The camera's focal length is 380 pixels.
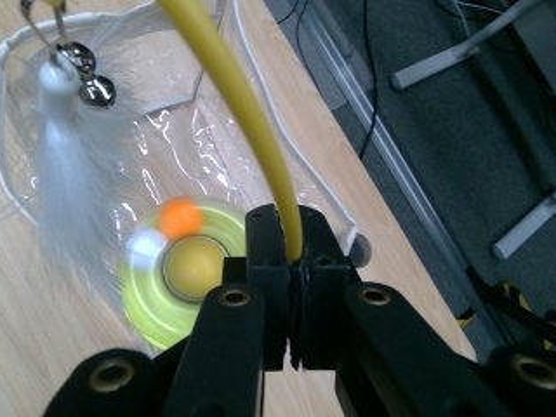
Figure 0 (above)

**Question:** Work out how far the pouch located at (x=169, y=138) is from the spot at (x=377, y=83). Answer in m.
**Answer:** 1.21 m or so.

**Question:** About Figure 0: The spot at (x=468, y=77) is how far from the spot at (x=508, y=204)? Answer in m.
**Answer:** I'd say 0.56 m.

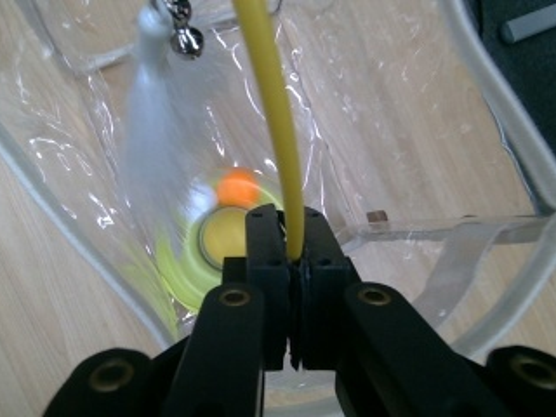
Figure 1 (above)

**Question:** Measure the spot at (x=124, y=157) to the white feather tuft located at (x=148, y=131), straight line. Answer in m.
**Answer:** They're about 0.03 m apart.

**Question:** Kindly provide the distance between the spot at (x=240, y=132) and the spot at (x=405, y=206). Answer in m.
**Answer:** It comes to 0.18 m.

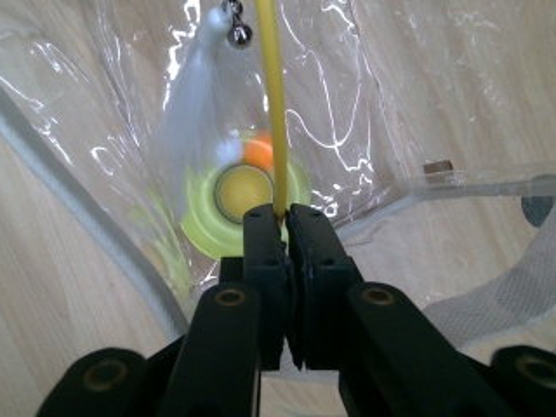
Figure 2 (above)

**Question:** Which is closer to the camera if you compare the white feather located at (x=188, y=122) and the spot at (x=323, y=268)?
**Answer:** The spot at (x=323, y=268) is closest.

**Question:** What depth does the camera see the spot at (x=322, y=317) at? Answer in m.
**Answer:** I'd estimate 0.08 m.

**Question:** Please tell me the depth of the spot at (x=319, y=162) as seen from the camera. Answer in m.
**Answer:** It's 0.29 m away.

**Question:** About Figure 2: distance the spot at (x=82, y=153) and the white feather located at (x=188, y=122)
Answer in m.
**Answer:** Somewhere around 0.08 m.

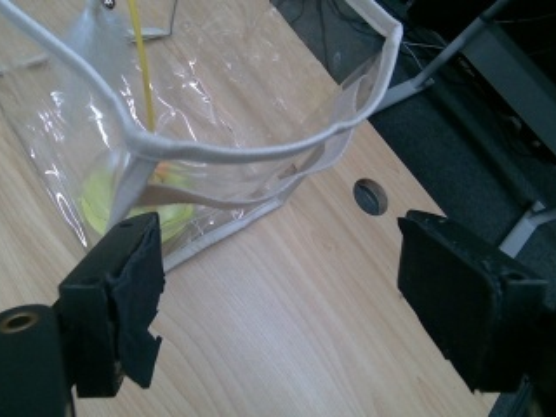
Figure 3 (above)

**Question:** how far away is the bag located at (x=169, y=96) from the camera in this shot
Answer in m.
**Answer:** About 0.39 m from the camera.

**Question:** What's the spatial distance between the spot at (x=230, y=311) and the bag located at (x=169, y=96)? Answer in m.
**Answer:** About 0.23 m apart.

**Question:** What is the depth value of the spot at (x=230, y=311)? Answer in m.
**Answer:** It's 0.33 m away.

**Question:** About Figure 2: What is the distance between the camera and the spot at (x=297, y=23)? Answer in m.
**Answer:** It's about 0.29 m away.

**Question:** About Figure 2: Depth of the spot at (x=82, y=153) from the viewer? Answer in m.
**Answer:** It's about 0.26 m away.

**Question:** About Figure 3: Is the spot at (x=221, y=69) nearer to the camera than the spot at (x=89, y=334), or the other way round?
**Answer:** The spot at (x=89, y=334) is the nearer one.

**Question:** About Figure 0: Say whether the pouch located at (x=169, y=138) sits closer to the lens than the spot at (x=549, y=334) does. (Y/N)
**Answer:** Y

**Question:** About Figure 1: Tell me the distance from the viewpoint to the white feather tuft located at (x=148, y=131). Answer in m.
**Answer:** The depth is 0.32 m.

